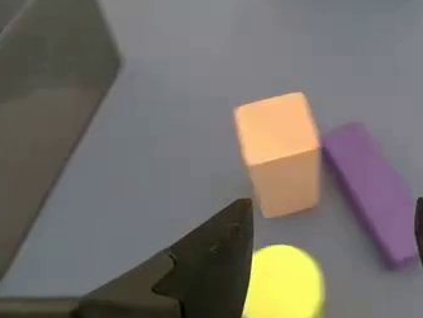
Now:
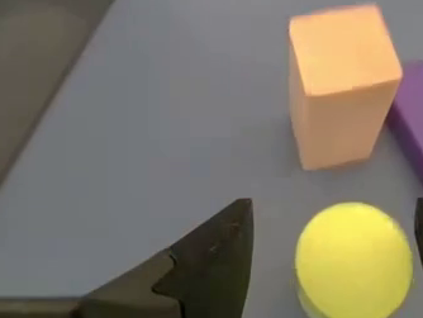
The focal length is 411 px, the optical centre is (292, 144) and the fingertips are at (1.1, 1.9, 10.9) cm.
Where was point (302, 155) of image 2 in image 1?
[262, 206]
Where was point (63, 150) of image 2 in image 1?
[70, 214]
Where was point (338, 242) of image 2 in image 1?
[274, 272]
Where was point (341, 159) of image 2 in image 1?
[293, 207]
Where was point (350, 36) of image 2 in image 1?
[282, 117]
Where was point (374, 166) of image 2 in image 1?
[320, 213]
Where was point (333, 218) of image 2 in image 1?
[269, 255]
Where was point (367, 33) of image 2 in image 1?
[295, 115]
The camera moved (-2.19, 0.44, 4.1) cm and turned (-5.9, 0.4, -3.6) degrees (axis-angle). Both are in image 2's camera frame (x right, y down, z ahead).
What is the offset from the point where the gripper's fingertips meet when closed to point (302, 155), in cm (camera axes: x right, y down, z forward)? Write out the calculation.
In image 1: (262, 206)
Lens distortion: small
Corrected for the turn = (262, 206) rotated by (5.9, -0.4, 3.6) degrees = (257, 161)
Disparity in x = 257 - 302 = -45 px
Pixels from centre = 257 - 292 = -35 px
Depth = (focal length * move right - pixels from centre * move ahead) / disparity = (411 * (-2.19) - (-35) * 4.1) / (-45) = (-900.09 - (-143.5)) / (-45) = -756.59 / (-45) = 16.8 cm
Right of the camera = (x - centre x) * depth / focal length = (302 - 292) * 16.8 / 411 = 0.4 cm
Down from the camera = (y - centre y) * depth / focal length = (155 - 144) * 16.8 / 411 = 0.4 cm
Offset = (right, down, depth) - fingertips = (0.4, 0.4, 16.8) - (1.1, 1.9, 10.9) = (-0.7, -1.5, 5.9) cm
Between the fingers? no
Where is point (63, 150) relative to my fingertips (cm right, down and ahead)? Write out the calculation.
In image 1: (70, 214)
Lens distortion: small
Corrected for the turn = (70, 214) rotated by (5.9, -0.4, 3.6) degrees = (66, 157)
Disparity in y = 157 - 150 = 7 px, too small to triangulate
Estimated depth: about 17.6 cm
Right of the camera = (x - centre x) * depth / focal length = (63 - 292) * 17.6 / 411 = -9.8 cm
Down from the camera = (y - centre y) * depth / focal length = (150 - 144) * 17.6 / 411 = 0.3 cm
Offset = (right, down, depth) - fingertips = (-9.8, 0.3, 17.6) - (1.1, 1.9, 10.9) = (-10.9, -1.6, 6.7) cm
Between the fingers? no
